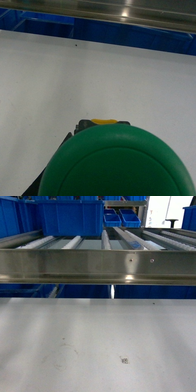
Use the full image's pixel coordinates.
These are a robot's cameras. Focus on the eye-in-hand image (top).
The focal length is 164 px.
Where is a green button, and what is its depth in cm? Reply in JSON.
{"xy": [116, 163], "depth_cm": 6.3}
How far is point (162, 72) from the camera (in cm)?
38.3
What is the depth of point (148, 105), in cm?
32.3
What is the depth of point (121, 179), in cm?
6.0
